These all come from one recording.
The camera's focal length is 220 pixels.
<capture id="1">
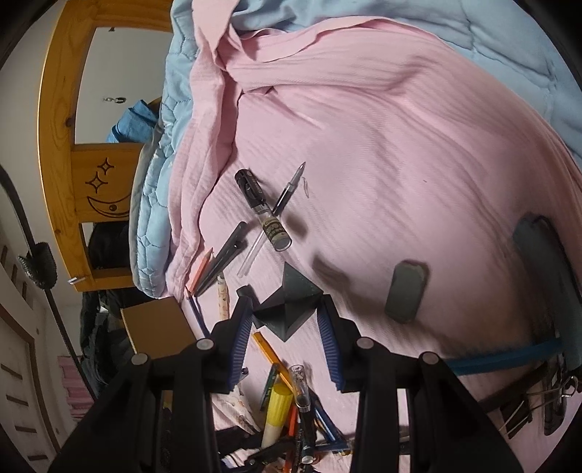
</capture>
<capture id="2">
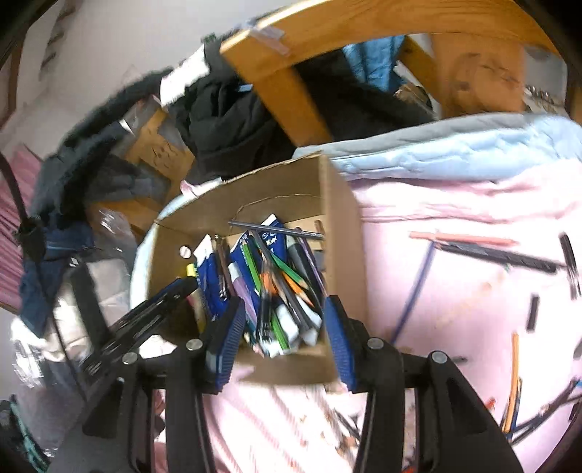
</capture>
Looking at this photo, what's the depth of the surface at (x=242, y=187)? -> I'd estimate 23.6 cm.
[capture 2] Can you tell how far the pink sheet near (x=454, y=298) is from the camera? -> The camera is 17.8 cm from the pink sheet near (x=454, y=298).
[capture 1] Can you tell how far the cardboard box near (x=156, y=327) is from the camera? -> Close to 30.8 cm.
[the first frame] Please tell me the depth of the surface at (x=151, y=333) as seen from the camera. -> The camera is 29.5 cm from the surface at (x=151, y=333).
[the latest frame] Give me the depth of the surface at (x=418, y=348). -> Close to 18.3 cm.
